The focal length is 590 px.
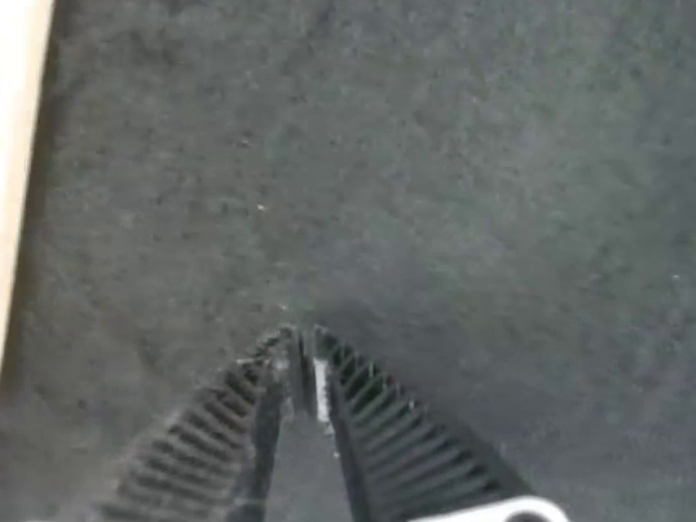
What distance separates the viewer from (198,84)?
11.2cm

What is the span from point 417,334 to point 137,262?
0.195 ft

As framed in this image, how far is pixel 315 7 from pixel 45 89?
0.173ft

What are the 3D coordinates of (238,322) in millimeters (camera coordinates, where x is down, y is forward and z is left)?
(13, 122, 23)

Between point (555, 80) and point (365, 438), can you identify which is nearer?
point (365, 438)

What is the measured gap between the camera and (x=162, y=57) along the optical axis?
11.1 centimetres

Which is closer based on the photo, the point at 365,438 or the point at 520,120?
the point at 365,438

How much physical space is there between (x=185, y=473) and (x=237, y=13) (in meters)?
0.08

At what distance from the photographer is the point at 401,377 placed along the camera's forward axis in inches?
4.98

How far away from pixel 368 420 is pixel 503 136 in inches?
2.40

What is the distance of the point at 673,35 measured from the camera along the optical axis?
0.11m

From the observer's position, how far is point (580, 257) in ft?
0.40

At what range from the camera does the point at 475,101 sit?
0.375ft

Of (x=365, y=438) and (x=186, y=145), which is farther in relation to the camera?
(x=186, y=145)

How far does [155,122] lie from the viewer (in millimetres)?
113

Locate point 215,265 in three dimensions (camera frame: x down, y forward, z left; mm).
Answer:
(1, 120, 27)

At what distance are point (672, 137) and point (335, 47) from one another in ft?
0.23

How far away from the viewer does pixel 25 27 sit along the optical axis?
10.4 centimetres

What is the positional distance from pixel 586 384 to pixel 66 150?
11.7cm

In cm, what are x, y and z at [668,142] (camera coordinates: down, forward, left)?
(-2.3, 11.7, -6.3)

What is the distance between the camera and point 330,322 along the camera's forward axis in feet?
0.40
